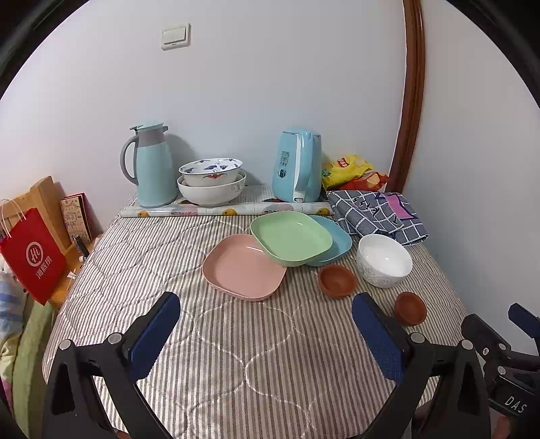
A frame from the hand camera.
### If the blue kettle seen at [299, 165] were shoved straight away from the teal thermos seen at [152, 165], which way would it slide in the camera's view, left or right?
right

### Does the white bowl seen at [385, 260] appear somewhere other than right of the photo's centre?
no

